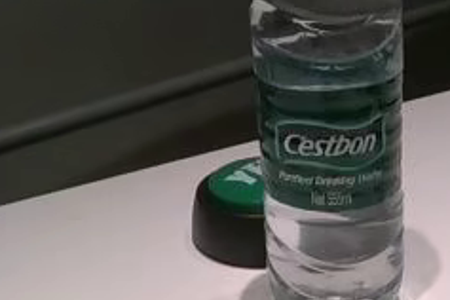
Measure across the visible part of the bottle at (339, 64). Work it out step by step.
Real size: about 6.0 cm
Opposite edges: (255, 69), (401, 61)
Size in the image = sqrt((401 - 255)^2 + (69 - 61)^2) = 146 px
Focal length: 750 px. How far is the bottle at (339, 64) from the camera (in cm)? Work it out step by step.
Distance = focal length * real size / size in the image = 750 * 6.0 / 146 = 30.8 cm
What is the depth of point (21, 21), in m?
0.887
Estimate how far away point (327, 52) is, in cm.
29.2
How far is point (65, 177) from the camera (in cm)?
98.0
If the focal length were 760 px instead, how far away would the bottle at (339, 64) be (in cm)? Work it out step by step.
Distance = focal length * real size / size in the image = 760 * 6.0 / 146 = 31.2 cm
